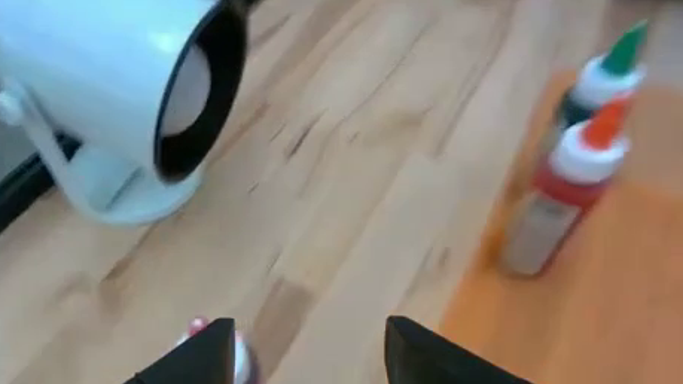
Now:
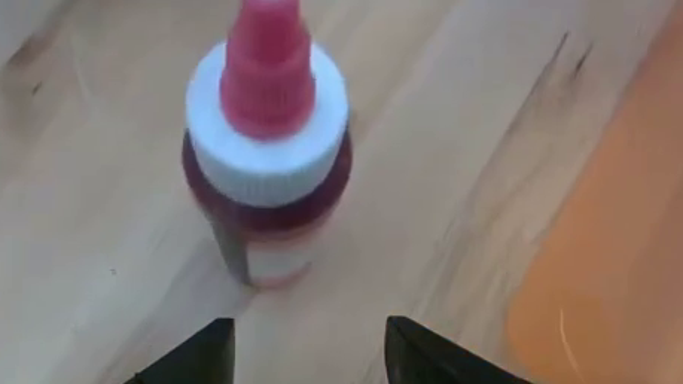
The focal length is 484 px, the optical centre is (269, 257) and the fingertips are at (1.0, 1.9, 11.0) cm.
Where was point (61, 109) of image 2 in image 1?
[135, 304]
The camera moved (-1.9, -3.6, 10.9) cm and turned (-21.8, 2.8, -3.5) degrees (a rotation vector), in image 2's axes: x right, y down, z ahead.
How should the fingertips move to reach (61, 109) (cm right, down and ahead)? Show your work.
In image 1: (135, 304)
Lens distortion: small
Corrected for the turn = (135, 304) rotated by (21.8, -2.8, 3.5) degrees = (106, 105)
Parallax in x = 106 - 61 = 45 px
Pixels from centre = 106 - 269 = -163 px
Depth = (focal length × move right - pixels from centre × move ahead) / parallax = (484 × (-1.9) - (-163) × 10.9) / 45 = (-919.6 - (-1776.7)) / 45 = 857.1 / 45 = 19.0 cm
Right of the camera = (x - centre x) × depth / focal length = (61 - 269) × 19.0 / 484 = -8.2 cm
Down from the camera = (y - centre y) × depth / focal length = (109 - 257) × 19.0 / 484 = -5.8 cm
From the fingertips = (right, down, depth) - fingertips = (-8.2, -5.8, 19.0) - (1.0, 1.9, 11.0) = (-9.2, -7.7, 8.0) cm
Would the fingertips close on that exact spot? no
